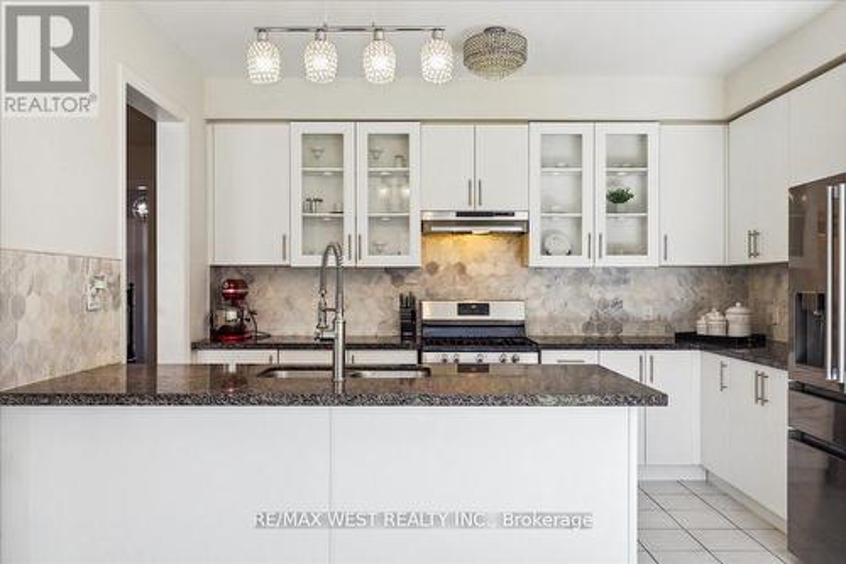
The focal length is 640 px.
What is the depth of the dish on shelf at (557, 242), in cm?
427.3
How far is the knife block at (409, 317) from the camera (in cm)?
432.0
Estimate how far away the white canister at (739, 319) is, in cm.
395.1
